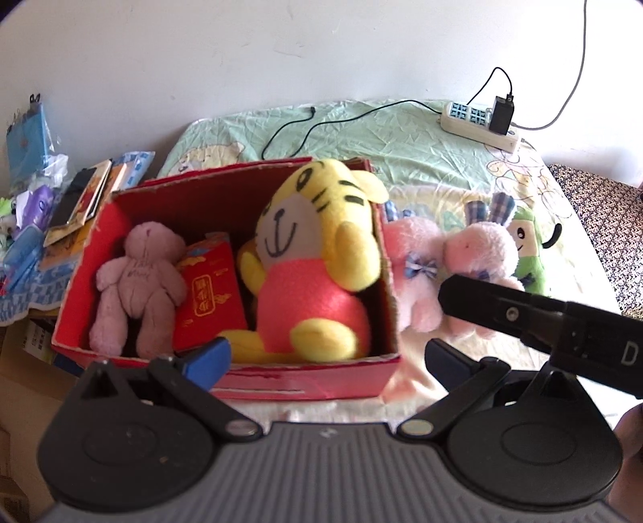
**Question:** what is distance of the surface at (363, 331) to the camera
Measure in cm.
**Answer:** 19.4 centimetres.

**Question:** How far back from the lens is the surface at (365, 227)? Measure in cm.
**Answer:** 19.6 centimetres.

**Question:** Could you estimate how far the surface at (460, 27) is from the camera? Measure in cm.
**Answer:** 42.3 centimetres.

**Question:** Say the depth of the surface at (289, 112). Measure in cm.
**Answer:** 56.6 centimetres.

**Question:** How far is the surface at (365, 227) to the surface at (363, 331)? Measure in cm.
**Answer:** 6.8 centimetres.

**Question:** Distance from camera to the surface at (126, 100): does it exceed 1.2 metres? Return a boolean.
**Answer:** False

